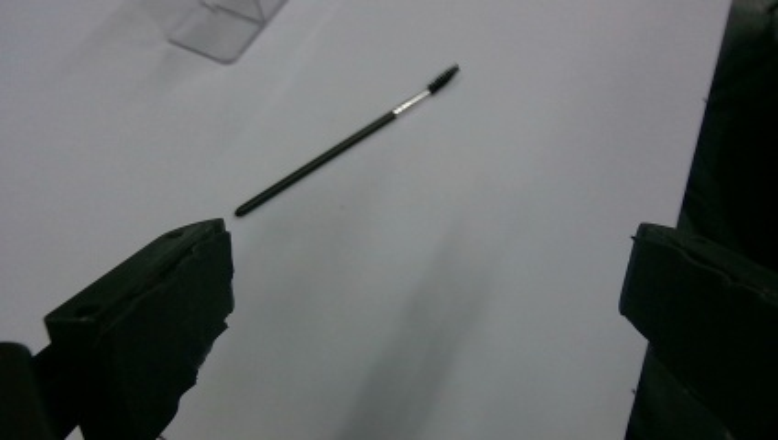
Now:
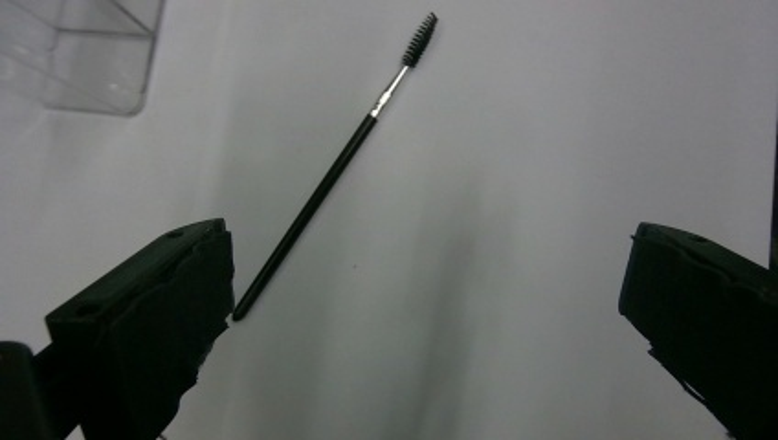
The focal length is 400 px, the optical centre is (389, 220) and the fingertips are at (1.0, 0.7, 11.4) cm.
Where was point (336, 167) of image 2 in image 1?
[353, 138]
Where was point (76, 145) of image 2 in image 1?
[175, 70]
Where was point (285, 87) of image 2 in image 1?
[339, 78]
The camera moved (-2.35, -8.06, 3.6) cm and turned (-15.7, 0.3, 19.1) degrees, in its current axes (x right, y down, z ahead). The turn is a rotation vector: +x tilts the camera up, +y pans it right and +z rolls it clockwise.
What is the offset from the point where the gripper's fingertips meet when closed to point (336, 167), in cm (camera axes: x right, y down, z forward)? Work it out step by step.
In image 1: (353, 138)
Lens distortion: small
Corrected for the turn = (353, 138) rotated by (15.7, -0.3, -19.1) degrees = (301, 35)
Shift in y = 35 - 167 = -132 px
Pixels from centre = 35 - 220 = -185 px
Depth = (focal length · move down - pixels from centre · move ahead) / shift = (400 · (-8.06) - (-185) · 3.6) / (-132) = (-3224 - (-666)) / (-132) = -2558 / (-132) = 19.4 cm
Right of the camera = (x - centre x) · depth / focal length = (336 - 389) · 19.4 / 400 = -2.6 cm
Down from the camera = (y - centre y) · depth / focal length = (167 - 220) · 19.4 / 400 = -2.6 cm
Offset = (right, down, depth) - fingertips = (-2.6, -2.6, 19.4) - (1.0, 0.7, 11.4) = (-3.6, -3.3, 8.0) cm
Between the fingers? no
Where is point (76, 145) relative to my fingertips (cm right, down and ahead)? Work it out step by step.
In image 1: (175, 70)
Lens distortion: small
Corrected for the turn = (175, 70) rotated by (15.7, -0.3, -19.1) degrees = (83, 25)
Shift in y = 25 - 145 = -120 px
Pixels from centre = 25 - 220 = -195 px
Depth = (focal length · move down - pixels from centre · move ahead) / shift = (400 · (-8.06) - (-195) · 3.6) / (-120) = (-3224 - (-702)) / (-120) = -2522 / (-120) = 21.0 cm
Right of the camera ≈ -16.6 cm
Down from the camera ≈ -4.0 cm
Offset = (right, down, depth) - fingertips = (-16.6, -4.0, 21.0) - (1.0, 0.7, 11.4) = (-17.6, -4.7, 9.6) cm
Between the fingers? no
